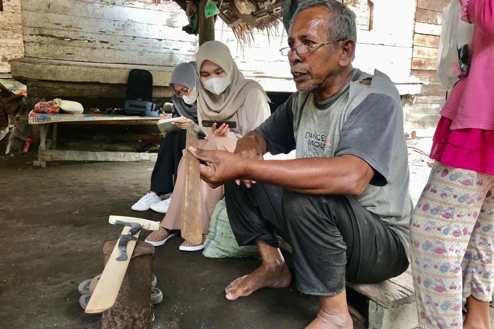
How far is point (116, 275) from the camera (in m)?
1.22
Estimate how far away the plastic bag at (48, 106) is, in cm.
527.7
